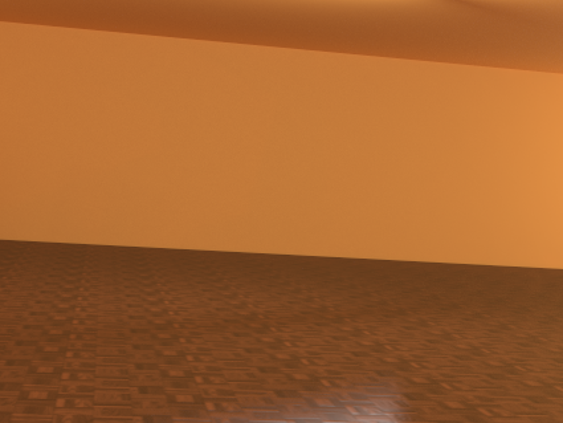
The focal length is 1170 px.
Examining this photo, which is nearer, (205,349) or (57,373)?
(57,373)

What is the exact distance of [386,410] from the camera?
357 centimetres

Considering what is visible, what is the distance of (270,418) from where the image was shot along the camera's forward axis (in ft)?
11.1

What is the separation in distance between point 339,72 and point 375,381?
19.9 feet

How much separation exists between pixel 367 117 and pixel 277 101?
78cm

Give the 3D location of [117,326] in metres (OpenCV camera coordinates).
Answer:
(-0.68, 0.47, 5.03)

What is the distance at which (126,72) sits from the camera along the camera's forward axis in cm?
960

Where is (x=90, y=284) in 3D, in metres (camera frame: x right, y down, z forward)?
(-1.04, 0.39, 6.62)

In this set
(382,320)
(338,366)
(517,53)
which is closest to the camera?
(338,366)

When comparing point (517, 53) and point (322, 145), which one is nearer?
point (517, 53)

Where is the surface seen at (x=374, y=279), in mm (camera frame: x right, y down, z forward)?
(634, 459, 8040)

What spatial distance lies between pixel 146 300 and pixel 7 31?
4.18 metres

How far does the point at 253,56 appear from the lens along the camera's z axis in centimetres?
974

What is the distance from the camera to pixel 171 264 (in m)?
8.20

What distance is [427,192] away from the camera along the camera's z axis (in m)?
10.0

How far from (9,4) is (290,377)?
507cm

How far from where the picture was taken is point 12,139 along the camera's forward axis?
950cm

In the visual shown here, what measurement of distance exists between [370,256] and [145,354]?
575 centimetres

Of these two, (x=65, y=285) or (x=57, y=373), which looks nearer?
(x=57, y=373)

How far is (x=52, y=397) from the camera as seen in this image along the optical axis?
3.51 m

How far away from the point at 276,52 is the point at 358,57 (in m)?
0.70

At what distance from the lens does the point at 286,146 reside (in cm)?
981

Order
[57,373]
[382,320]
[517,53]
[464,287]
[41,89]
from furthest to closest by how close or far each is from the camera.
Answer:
[41,89], [517,53], [464,287], [382,320], [57,373]
